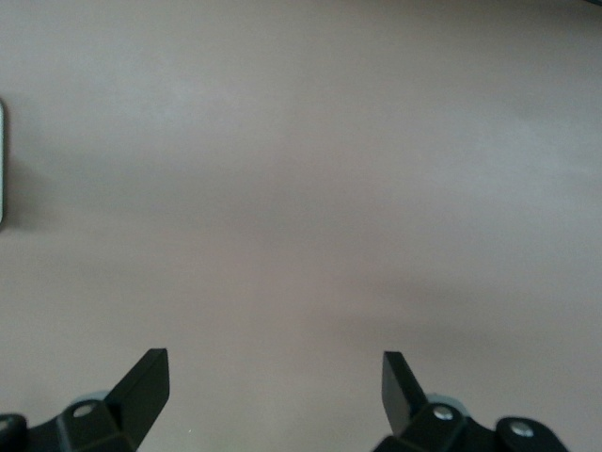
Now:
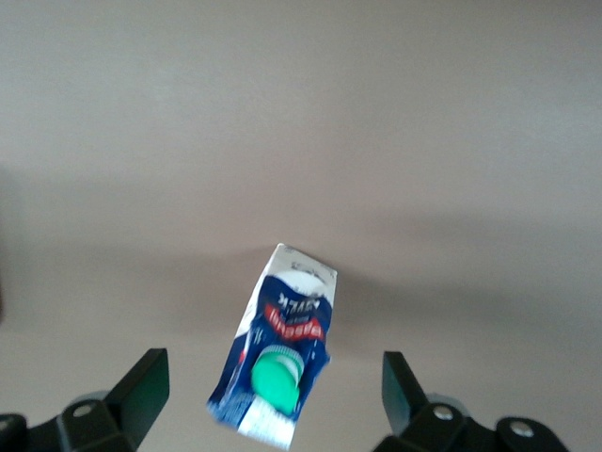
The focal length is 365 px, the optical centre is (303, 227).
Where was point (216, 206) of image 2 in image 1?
[200, 146]
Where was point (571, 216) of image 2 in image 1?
[445, 176]
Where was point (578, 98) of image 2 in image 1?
[449, 97]
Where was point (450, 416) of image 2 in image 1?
on the gripper
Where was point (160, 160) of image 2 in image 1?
[161, 108]
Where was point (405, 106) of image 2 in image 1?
[340, 89]
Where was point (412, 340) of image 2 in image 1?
[335, 260]
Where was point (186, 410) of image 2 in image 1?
[156, 310]
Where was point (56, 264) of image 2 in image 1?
[65, 181]
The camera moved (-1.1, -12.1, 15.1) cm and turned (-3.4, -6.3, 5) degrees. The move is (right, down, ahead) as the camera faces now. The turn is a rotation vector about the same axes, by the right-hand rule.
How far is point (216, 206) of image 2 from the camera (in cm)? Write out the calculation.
In image 1: (200, 146)
Lens distortion: small
Corrected for the turn = (200, 146) rotated by (3.4, 6.3, -5) degrees = (234, 133)
Shift in y = 133 − 206 = -73 px
Pixels from centre = 133 − 227 = -94 px
Depth = (focal length × move down − pixels from centre × move ahead) / shift = (365 × (-12.1) − (-94) × 15.1) / (-73) = (-4416.5 − (-1419.4)) / (-73) = -2997.1 / (-73) = 41.1 cm
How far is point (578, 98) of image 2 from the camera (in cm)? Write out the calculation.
In image 1: (449, 97)
Lens distortion: small
Corrected for the turn = (449, 97) rotated by (3.4, 6.3, -5) degrees = (488, 49)
Shift in x = 488 − 578 = -90 px
Pixels from centre = 488 − 303 = 185 px
Depth = (focal length × move right − pixels from centre × move ahead) / shift = (365 × (-1.1) − 185 × 15.1) / (-90) = (-401.5 − 2793.5) / (-90) = -3195 / (-90) = 35.5 cm
